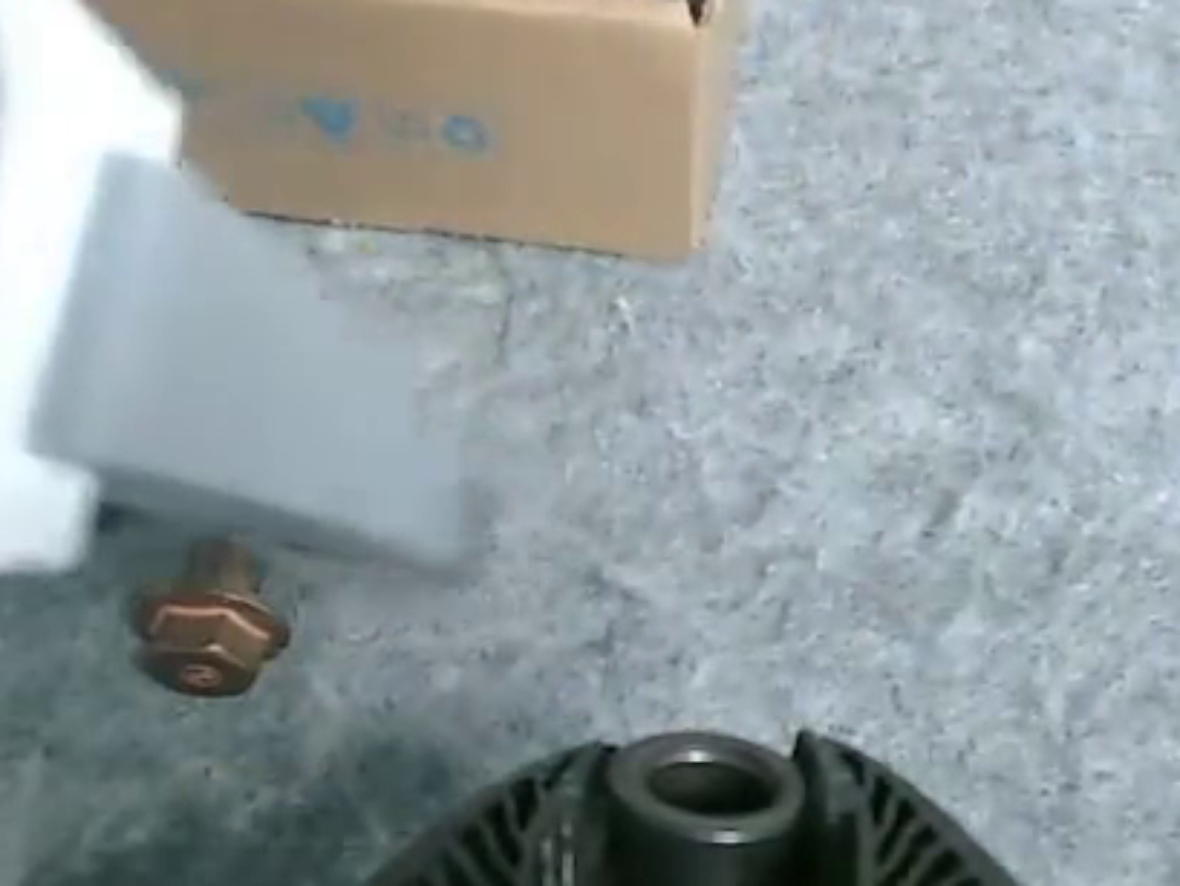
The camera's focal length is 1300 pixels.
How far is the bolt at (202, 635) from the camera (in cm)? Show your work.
Actual size ≈ 1.9 cm
Opposite edges: (155, 680), (258, 583)
Size in the image = √((258 − 155)² + (680 − 583)²) = 141 px
Distance from the camera = focal length × actual size ÷ size in the image = 1300 × 1.9 ÷ 141 = 17.5 cm
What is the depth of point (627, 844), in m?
0.11
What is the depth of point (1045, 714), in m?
0.19
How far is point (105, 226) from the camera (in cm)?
9.7
